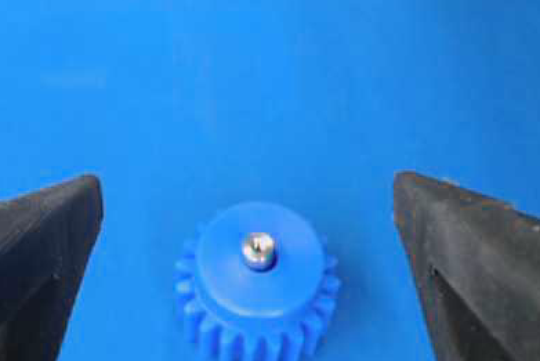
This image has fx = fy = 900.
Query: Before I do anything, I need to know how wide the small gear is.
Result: 6.5 cm
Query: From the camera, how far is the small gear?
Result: 33.3 cm
